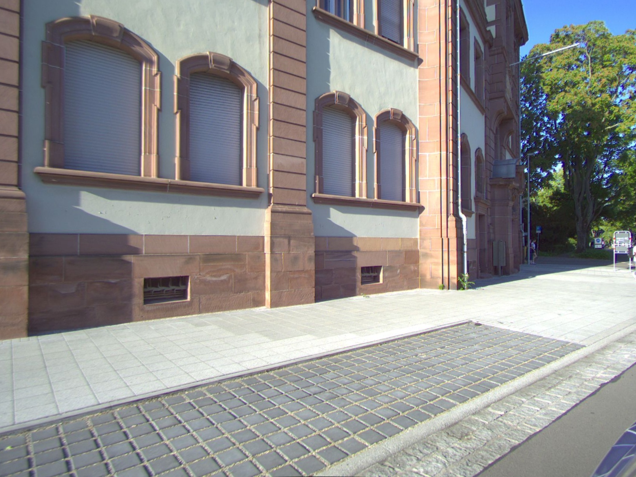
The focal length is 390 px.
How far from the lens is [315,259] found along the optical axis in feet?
30.1

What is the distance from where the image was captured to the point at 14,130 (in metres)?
5.88

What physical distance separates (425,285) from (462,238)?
1775 millimetres

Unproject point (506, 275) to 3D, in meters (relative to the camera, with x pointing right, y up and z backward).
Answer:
(7.57, -1.43, -15.75)

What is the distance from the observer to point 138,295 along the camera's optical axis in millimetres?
6956

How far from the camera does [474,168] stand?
1465cm

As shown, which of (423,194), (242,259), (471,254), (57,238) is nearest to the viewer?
(57,238)

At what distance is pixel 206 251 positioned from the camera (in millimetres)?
7717

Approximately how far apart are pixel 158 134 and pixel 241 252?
2.67 meters

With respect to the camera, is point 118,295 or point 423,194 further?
point 423,194

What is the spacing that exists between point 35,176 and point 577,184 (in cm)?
4699

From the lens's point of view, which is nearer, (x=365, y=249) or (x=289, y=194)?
(x=289, y=194)

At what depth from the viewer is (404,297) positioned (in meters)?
9.66

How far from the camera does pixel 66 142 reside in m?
6.59

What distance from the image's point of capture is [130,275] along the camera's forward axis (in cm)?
689

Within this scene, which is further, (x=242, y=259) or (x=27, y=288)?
(x=242, y=259)

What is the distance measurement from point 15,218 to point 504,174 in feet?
55.1

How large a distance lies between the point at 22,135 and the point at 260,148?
4123 mm

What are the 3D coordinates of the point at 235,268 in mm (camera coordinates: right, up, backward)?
(-1675, -583, -8048)

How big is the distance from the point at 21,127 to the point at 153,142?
1.89 metres

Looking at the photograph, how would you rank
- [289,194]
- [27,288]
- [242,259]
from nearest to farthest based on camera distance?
[27,288]
[242,259]
[289,194]

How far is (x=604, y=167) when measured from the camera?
162ft

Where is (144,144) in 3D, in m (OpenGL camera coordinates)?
(-3.11, 1.62, -7.11)
